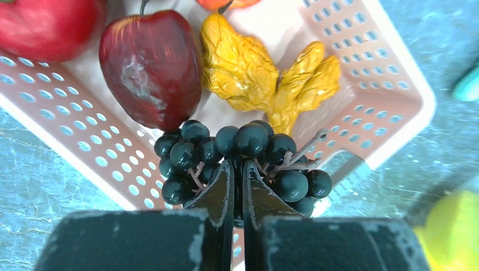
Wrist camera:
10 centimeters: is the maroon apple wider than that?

No.

